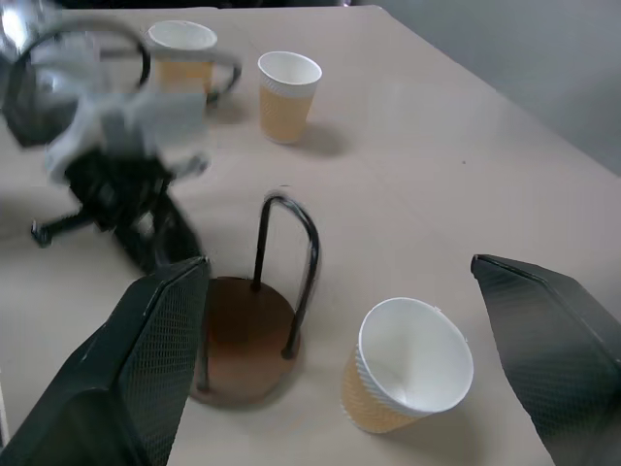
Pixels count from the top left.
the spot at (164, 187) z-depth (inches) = 9.5
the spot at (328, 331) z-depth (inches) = 12.6
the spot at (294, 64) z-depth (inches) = 18.2
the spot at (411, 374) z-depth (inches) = 11.4
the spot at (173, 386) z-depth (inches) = 3.0
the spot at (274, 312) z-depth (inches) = 12.4
